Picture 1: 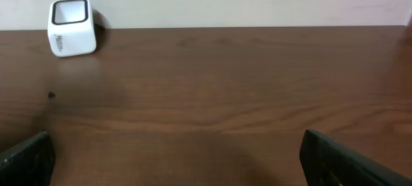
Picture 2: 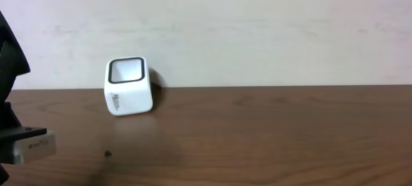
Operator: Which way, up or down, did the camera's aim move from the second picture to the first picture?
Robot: Down.
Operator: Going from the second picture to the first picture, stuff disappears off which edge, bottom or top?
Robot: Top.
